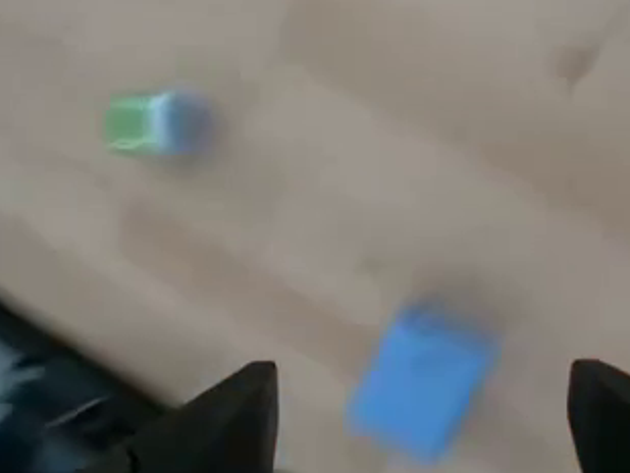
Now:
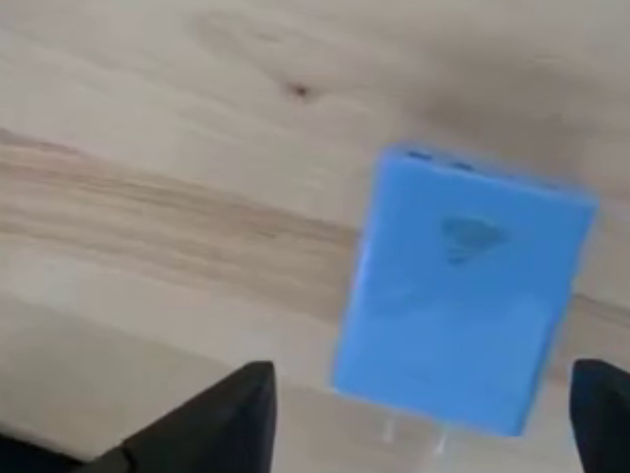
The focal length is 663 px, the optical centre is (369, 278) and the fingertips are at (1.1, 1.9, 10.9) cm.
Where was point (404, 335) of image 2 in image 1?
[387, 398]
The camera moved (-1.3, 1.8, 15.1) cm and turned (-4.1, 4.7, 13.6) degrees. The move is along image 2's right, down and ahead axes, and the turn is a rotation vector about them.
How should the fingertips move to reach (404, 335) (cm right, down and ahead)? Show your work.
Match in image 1: (387, 398)
Lens distortion: small
Corrected for the turn = (387, 398) rotated by (4.1, -4.7, -13.6) degrees = (355, 349)
Shift in x = 355 − 404 = -49 px
Pixels from centre = 355 − 369 = -14 px
Depth = (focal length × move right − pixels from centre × move ahead) ÷ shift = (663 × (-1.3) − (-14) × 15.1) ÷ (-49) = (-861.9 − (-211.4)) ÷ (-49) = -650.5 ÷ (-49) = 13.3 cm
Right of the camera = (x − centre x) × depth ÷ focal length = (404 − 369) × 13.3 ÷ 663 = 0.7 cm
Down from the camera = (y − centre y) × depth ÷ focal length = (335 − 278) × 13.3 ÷ 663 = 1.1 cm
From the fingertips = (right, down, depth) − fingertips = (0.7, 1.1, 13.3) − (1.1, 1.9, 10.9) = (-0.4, -0.8, 2.4) cm
Between the fingers? no
